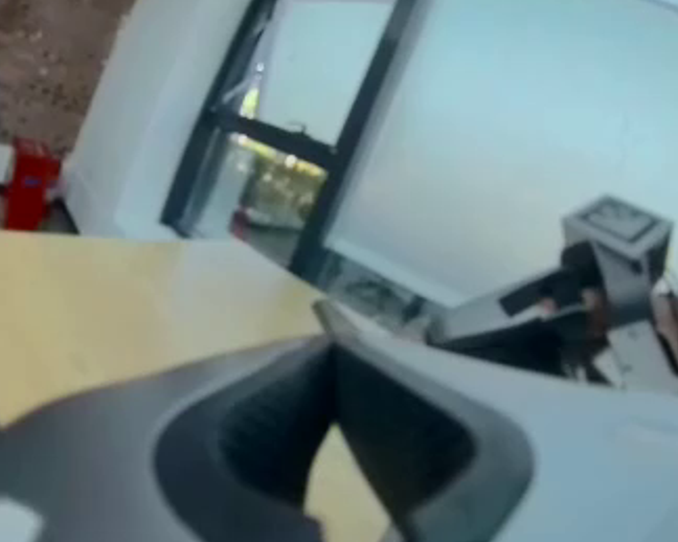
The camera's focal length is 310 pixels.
depth of the spot at pixel (105, 302) Answer: About 384 mm from the camera.
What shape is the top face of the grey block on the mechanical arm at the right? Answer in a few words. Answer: Roughly square
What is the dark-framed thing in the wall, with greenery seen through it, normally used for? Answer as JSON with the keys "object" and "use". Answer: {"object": "window", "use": "letting in light and air"}
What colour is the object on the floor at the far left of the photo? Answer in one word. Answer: Red
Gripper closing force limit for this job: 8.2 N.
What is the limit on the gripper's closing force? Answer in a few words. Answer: 8.2 N
